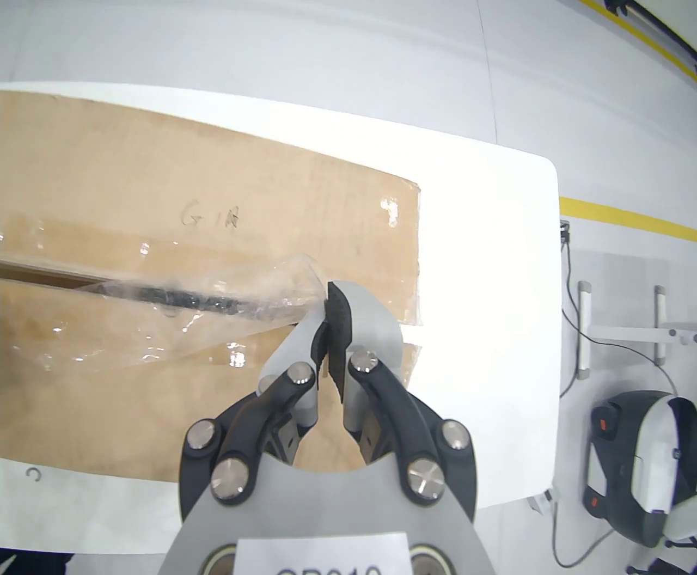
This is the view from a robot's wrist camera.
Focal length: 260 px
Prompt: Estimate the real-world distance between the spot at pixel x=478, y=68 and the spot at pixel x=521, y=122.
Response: About 34.4 centimeters

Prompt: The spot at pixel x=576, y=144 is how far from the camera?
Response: About 129.8 centimeters

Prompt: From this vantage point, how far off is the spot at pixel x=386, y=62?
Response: About 106.2 centimeters

